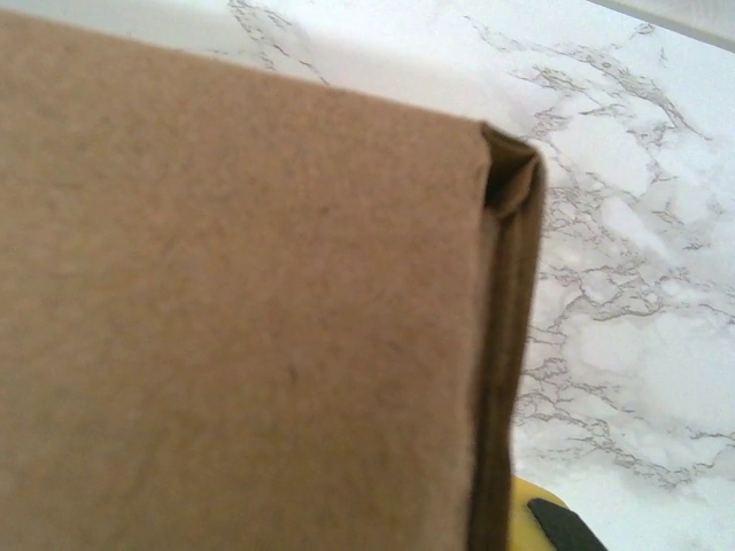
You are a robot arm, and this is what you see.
Question: Which is at less depth: pixel (519, 419) or pixel (614, 127)? Tell me briefly.
Answer: Pixel (519, 419) is nearer the lens.

Question: pixel (534, 110) further than 480 mm from cam
Return a boolean.
Answer: False

Question: I'd like the distance from the camera to pixel (557, 55). Tell me briefly.
Answer: The camera is 255 mm from pixel (557, 55).

